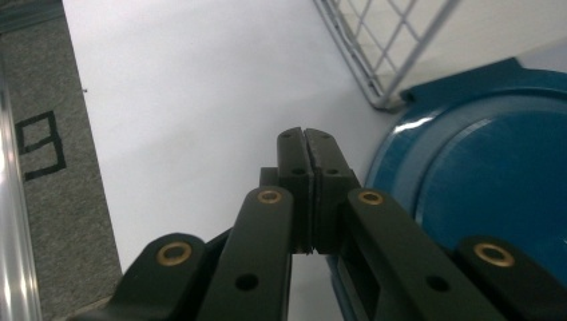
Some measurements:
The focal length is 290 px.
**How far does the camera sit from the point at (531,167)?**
10.8 cm

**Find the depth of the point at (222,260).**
5.7 cm

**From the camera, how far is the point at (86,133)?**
89.2 cm

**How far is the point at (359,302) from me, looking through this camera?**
6.9 cm

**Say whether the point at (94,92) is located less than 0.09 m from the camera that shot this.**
No

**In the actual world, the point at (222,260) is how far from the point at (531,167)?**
11.8 cm

